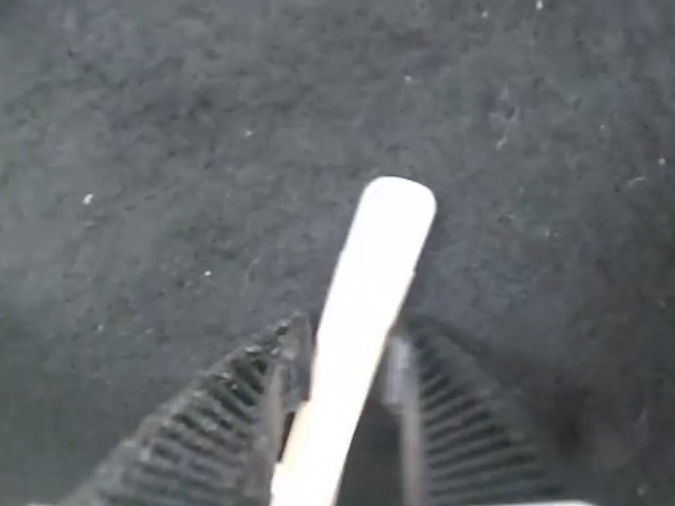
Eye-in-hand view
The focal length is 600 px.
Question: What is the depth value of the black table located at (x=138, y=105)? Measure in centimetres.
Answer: 12.3

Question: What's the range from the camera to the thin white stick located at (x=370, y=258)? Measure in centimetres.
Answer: 12.7

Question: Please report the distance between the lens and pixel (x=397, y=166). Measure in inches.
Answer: 4.8

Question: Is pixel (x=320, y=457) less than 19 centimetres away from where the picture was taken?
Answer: yes

